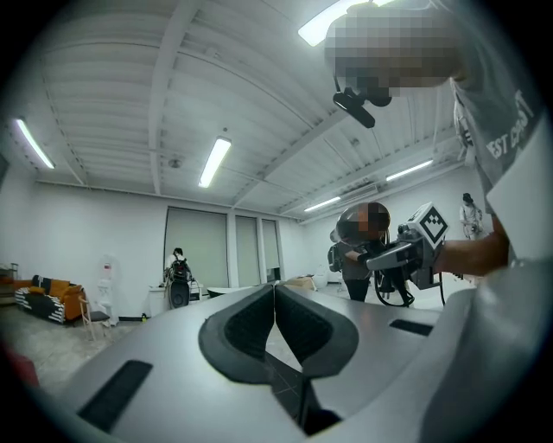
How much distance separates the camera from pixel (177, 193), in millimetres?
about 2594mm
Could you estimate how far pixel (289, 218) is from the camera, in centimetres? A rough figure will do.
about 508cm
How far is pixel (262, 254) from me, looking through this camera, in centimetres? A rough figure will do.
about 383cm
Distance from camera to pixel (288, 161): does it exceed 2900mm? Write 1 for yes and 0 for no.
0
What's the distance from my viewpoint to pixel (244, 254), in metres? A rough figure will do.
about 3.57m
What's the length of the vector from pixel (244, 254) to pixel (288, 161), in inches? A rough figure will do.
about 107in
